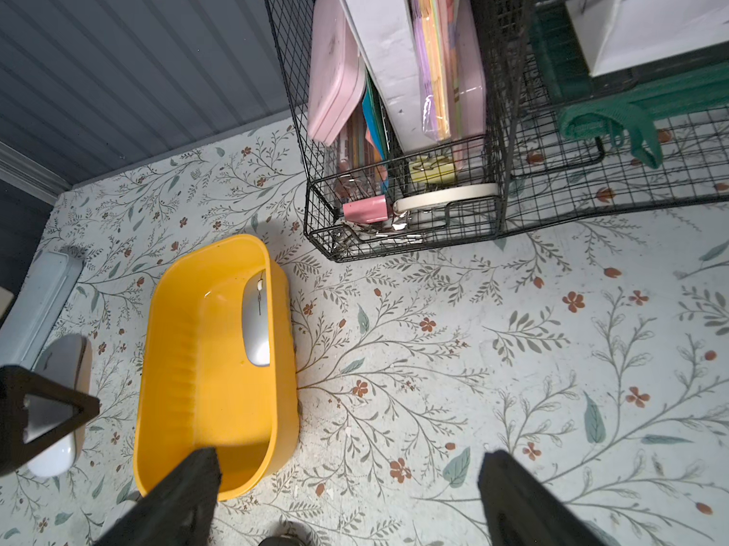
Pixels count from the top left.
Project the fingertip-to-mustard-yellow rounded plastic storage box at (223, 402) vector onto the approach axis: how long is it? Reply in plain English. The mustard-yellow rounded plastic storage box at (223, 402) lies ahead of the gripper tips, along the gripper axis, by 21.5cm.
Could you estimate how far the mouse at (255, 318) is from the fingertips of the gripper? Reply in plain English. The mouse at (255, 318) sits 29.6cm from the gripper's fingertips.
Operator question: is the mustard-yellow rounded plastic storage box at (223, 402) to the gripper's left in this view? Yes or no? Yes.
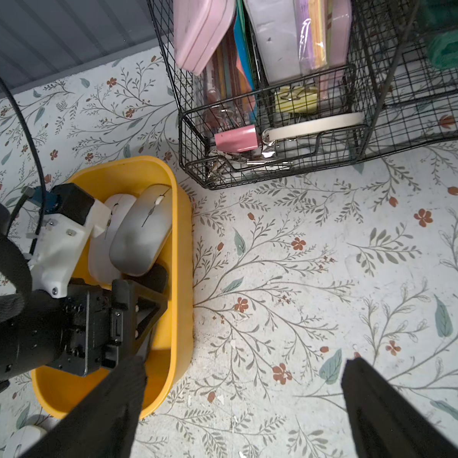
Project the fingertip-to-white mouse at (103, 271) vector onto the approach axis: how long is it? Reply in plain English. The white mouse at (103, 271) lies ahead of the gripper tips, along the gripper axis, by 19.8cm.
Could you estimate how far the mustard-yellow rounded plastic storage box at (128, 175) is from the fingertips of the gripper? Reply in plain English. The mustard-yellow rounded plastic storage box at (128, 175) sits 27.8cm from the gripper's fingertips.
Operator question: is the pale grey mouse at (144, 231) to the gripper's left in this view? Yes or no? Yes.
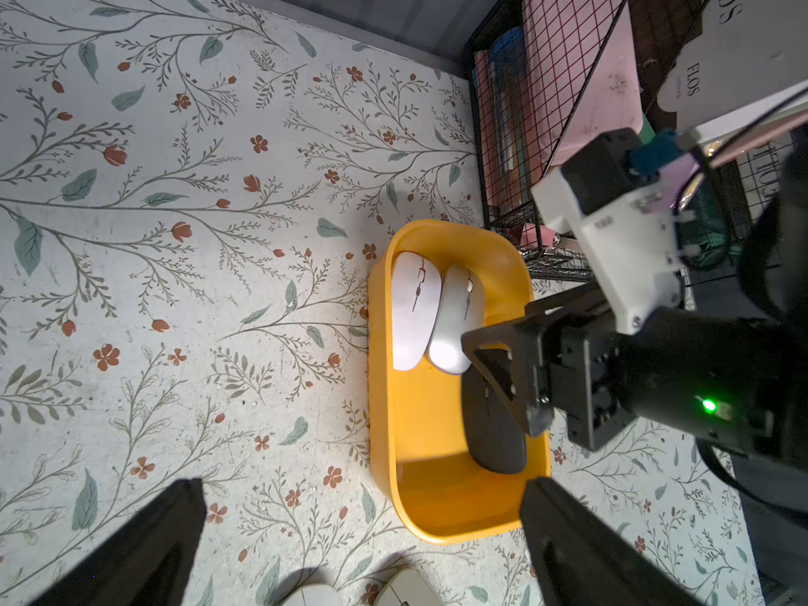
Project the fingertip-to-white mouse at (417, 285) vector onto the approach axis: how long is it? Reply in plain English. The white mouse at (417, 285) lies ahead of the gripper tips, along the gripper axis, by 22.5cm.
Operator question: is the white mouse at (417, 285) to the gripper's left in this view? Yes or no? No.
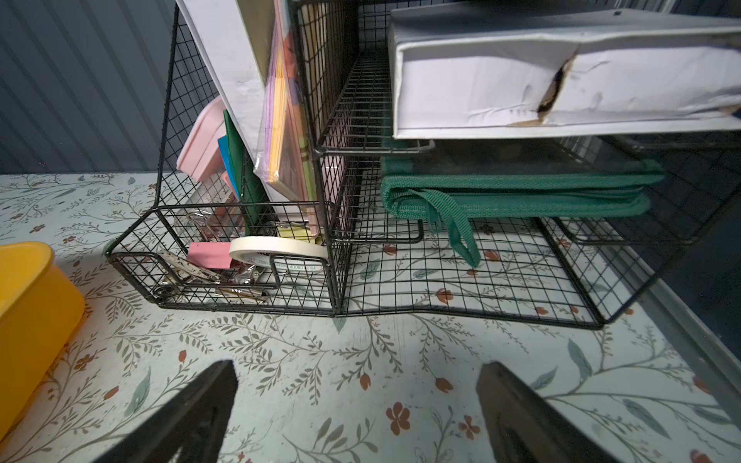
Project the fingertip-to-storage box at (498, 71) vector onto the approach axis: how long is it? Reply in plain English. The storage box at (498, 71) lies ahead of the gripper tips, along the gripper axis, by 8.3cm.
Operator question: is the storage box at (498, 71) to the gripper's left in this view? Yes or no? No.
